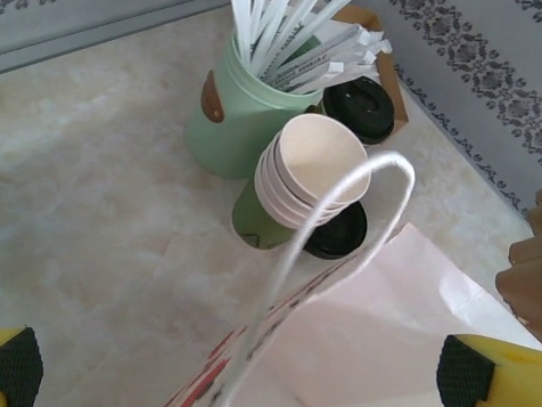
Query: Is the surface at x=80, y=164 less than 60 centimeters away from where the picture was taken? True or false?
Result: true
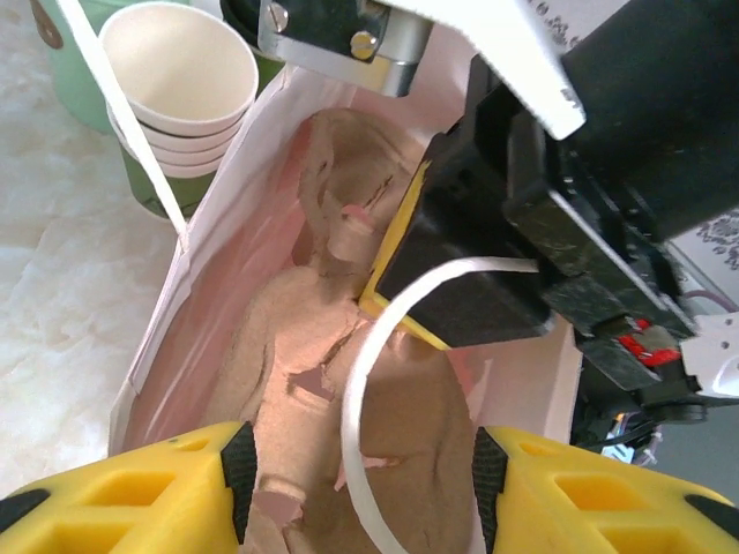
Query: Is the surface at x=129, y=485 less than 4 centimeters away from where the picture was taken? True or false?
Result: false
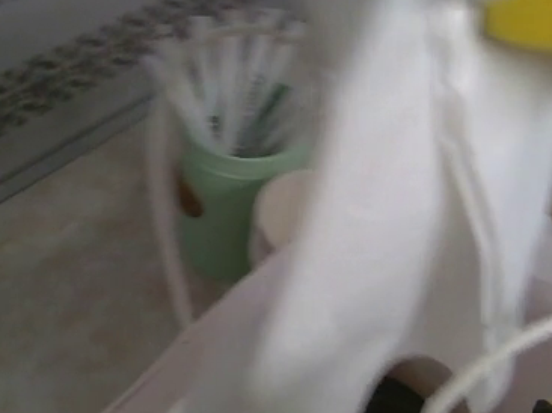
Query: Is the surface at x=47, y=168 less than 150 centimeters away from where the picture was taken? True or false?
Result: true
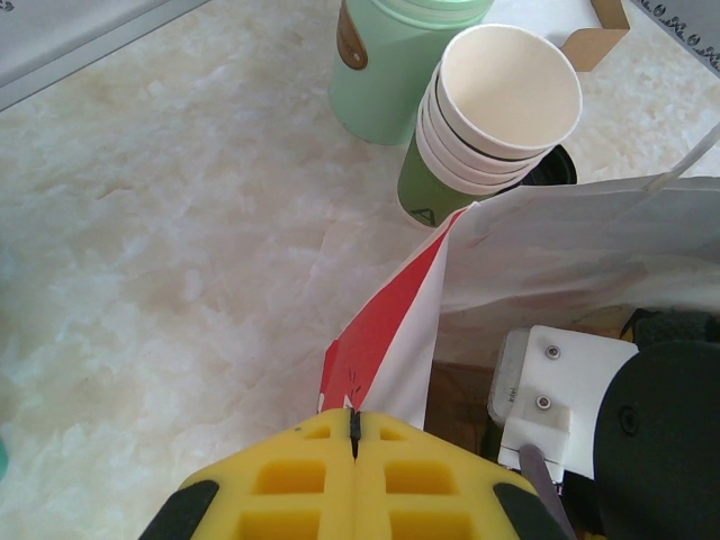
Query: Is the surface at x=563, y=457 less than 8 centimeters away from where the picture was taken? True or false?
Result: false
